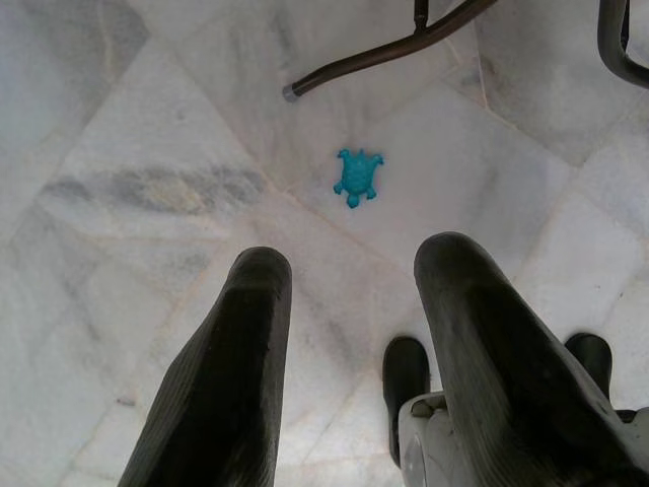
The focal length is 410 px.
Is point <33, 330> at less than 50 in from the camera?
yes
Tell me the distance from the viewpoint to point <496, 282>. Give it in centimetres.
Roughly 8 cm.
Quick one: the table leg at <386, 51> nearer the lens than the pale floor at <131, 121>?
yes
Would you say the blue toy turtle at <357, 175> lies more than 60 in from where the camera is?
no
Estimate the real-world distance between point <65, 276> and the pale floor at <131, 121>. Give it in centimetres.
Around 28 cm.
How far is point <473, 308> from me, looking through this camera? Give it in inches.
Point <473, 308> sits about 3 in away.
